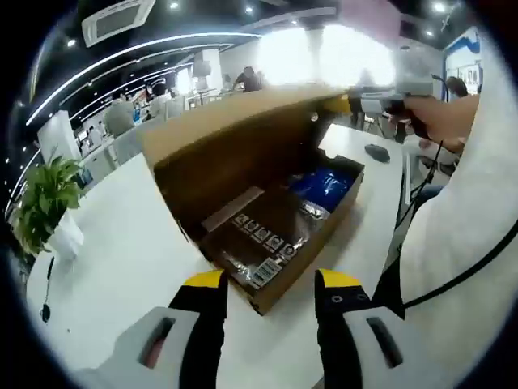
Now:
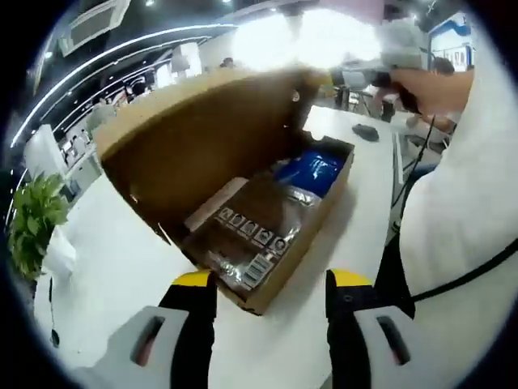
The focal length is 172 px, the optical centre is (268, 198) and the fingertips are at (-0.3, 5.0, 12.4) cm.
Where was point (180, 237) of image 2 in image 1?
[199, 236]
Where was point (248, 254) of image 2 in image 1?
[259, 257]
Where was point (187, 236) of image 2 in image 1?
[205, 235]
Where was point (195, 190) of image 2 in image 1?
[215, 196]
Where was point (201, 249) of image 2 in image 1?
[217, 248]
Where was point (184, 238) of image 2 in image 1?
[202, 237]
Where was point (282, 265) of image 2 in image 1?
[289, 269]
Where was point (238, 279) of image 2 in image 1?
[248, 278]
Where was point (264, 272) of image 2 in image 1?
[272, 274]
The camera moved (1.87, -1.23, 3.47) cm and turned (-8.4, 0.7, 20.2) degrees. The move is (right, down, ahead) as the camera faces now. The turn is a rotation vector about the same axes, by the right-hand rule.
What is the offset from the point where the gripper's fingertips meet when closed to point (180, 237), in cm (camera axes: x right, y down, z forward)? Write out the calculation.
Match in image 1: (199, 236)
Lens distortion: too large to triangulate
Depth ≈ 20.3 cm
Right of the camera ≈ -11.6 cm
Down from the camera ≈ 5.2 cm
Offset = (right, down, depth) - fingertips = (-11.6, 5.2, 20.3) - (-0.3, 5.0, 12.4) = (-11.3, 0.2, 7.9) cm
Between the fingers? no
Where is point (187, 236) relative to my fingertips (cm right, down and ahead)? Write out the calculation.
Match in image 1: (205, 235)
Lens distortion: too large to triangulate
Depth ≈ 20.4 cm
Right of the camera ≈ -10.6 cm
Down from the camera ≈ 5.0 cm
Offset = (right, down, depth) - fingertips = (-10.6, 5.0, 20.4) - (-0.3, 5.0, 12.4) = (-10.3, 0.0, 8.0) cm
Between the fingers? no
